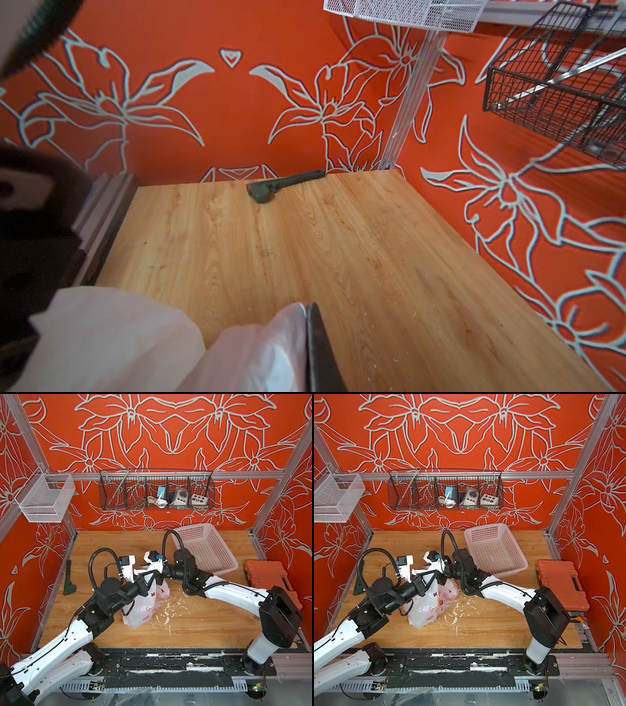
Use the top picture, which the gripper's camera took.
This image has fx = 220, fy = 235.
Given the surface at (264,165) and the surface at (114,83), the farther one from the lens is the surface at (264,165).
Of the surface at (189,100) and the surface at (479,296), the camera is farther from the surface at (189,100).
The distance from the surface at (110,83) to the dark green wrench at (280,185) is 39.2 centimetres.
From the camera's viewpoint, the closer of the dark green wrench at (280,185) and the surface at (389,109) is the dark green wrench at (280,185).
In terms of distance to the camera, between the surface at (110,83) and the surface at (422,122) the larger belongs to the surface at (422,122).
